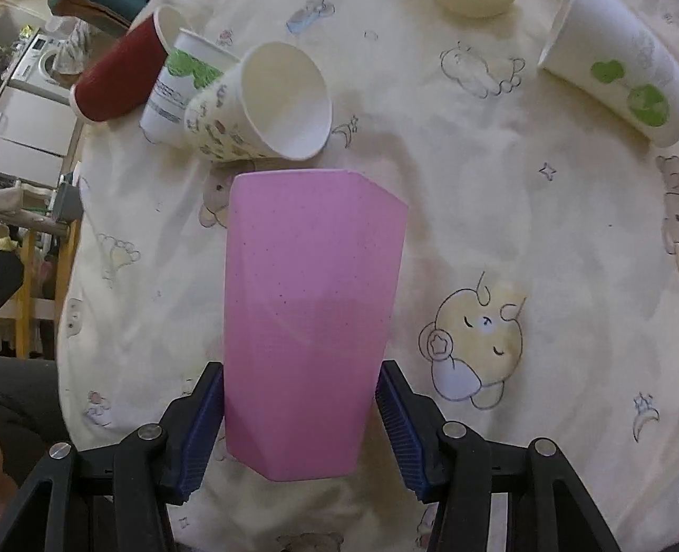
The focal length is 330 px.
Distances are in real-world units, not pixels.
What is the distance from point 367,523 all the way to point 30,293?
1671 millimetres

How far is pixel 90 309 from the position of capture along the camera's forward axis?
8.55 inches

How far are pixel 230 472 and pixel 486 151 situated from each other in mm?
224

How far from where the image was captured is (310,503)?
139mm

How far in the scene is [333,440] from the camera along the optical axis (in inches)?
3.66

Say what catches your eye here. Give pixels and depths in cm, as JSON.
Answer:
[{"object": "pink faceted cup", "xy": [310, 315], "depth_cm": 9.0}]

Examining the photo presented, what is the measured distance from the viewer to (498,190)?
138 millimetres

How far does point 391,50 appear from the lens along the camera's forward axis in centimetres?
16.9

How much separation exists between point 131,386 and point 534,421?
23.5 cm

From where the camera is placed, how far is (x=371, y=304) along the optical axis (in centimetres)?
9.6

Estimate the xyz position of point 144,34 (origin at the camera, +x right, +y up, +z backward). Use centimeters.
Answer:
(-15.0, 20.2, -17.4)

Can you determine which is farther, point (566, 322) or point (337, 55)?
point (337, 55)

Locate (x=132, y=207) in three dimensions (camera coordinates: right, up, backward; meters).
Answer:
(-0.180, 0.063, -0.239)

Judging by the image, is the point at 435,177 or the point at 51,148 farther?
the point at 51,148

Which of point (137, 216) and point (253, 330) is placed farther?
point (137, 216)

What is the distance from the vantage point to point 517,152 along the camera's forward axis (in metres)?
0.137

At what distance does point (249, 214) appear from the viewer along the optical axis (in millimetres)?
91

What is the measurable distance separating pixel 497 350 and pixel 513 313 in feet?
0.056
